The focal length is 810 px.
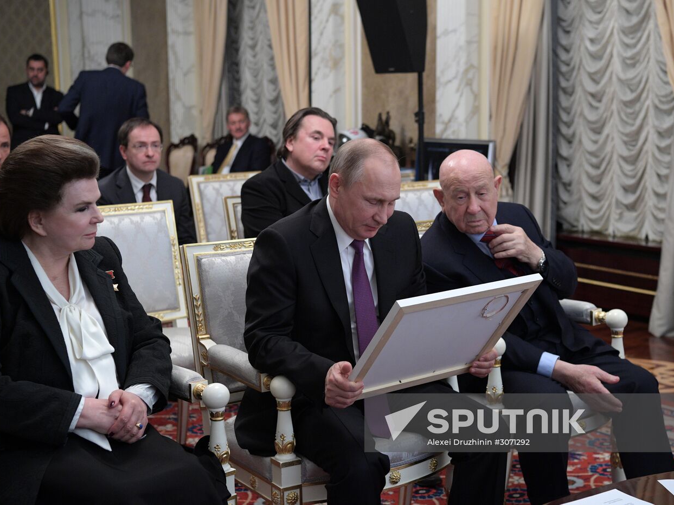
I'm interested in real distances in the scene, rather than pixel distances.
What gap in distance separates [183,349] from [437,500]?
3.68 feet

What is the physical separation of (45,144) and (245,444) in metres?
0.93

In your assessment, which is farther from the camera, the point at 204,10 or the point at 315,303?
the point at 204,10

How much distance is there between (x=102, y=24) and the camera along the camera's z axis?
987 centimetres

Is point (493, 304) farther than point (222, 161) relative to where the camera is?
No

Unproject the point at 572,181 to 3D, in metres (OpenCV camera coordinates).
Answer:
(1.74, -0.52, 6.00)

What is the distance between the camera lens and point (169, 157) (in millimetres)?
8657

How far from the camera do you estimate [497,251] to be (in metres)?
2.66

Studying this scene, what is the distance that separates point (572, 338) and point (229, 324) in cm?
114

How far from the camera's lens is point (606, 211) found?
18.9 ft

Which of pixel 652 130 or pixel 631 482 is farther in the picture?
pixel 652 130

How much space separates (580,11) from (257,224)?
330 cm

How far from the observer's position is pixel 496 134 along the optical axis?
5.94 metres

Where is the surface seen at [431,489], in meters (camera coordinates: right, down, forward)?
(0.34, 0.85, 2.89)

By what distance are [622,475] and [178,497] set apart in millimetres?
1430

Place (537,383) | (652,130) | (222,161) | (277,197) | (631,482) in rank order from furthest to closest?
(222,161), (652,130), (277,197), (537,383), (631,482)

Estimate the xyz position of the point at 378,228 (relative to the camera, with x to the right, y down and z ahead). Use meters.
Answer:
(0.11, -0.07, 2.25)

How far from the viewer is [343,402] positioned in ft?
6.57

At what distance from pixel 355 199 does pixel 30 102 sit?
6.98 m

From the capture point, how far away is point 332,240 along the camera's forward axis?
2.25 m

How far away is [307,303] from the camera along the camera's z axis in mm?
2201

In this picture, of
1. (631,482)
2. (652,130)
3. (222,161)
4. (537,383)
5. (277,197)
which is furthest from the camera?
(222,161)

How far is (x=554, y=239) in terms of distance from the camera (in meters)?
6.02
